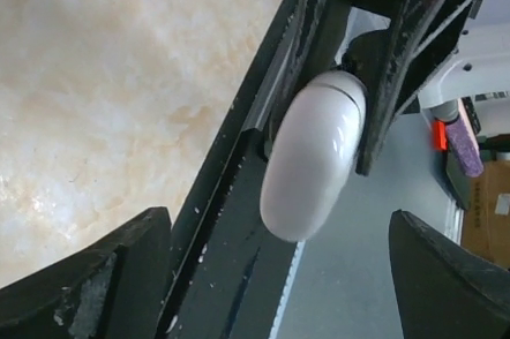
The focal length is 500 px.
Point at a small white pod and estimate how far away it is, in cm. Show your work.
Position in the image: (320, 130)
Edge pixels: (285, 240), (341, 71)
Size in the image = sqrt((341 - 285)^2 + (240 - 71)^2) = 178 px
True size ≈ 5.4 cm
Depth = focal length * true size / size in the image = 500 * 5.4 / 178 = 15.2 cm
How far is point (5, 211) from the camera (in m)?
0.30
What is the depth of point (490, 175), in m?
3.09
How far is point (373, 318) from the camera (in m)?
0.66
